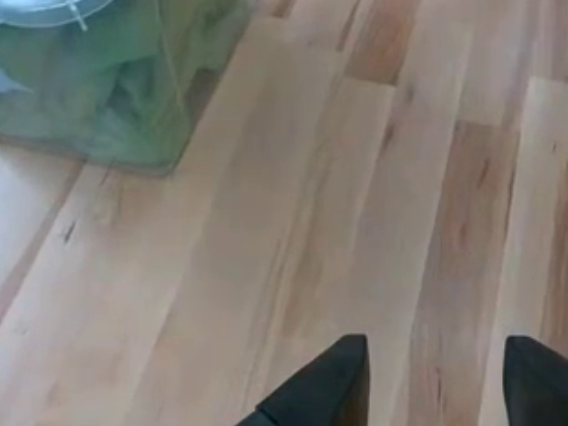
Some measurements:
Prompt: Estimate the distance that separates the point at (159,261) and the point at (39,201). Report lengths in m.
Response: 0.089 m

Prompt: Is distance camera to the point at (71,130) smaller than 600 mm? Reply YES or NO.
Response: YES

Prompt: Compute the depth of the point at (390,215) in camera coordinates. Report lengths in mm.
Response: 355 mm

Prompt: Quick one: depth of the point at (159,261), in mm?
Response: 361 mm

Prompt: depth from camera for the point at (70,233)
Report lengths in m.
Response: 0.378 m

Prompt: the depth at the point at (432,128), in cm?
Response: 38.4 cm

